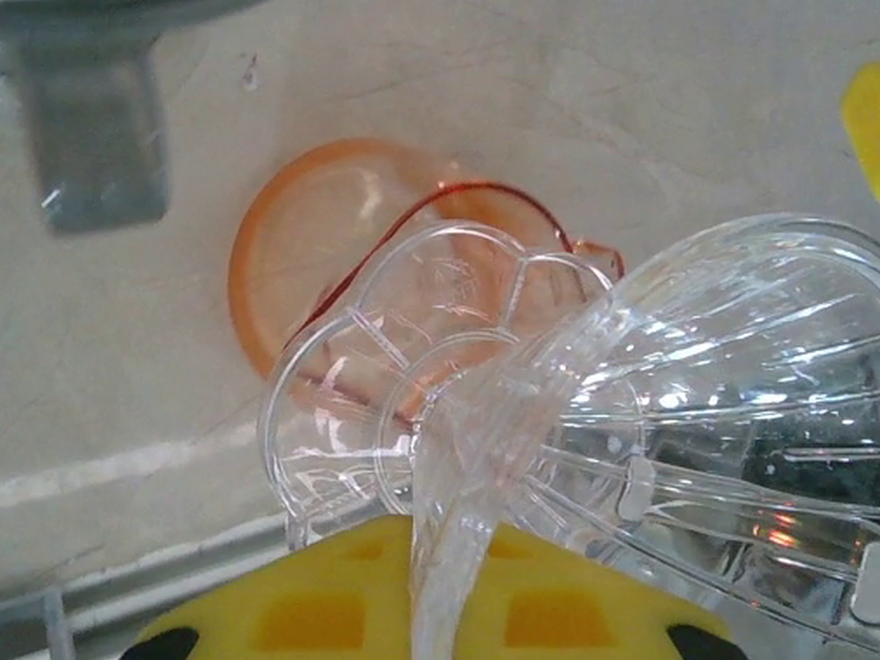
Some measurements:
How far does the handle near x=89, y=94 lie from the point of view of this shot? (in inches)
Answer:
8.3 inches.
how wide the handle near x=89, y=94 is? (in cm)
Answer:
3.9 centimeters.
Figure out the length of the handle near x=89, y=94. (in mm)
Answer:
58 millimeters.
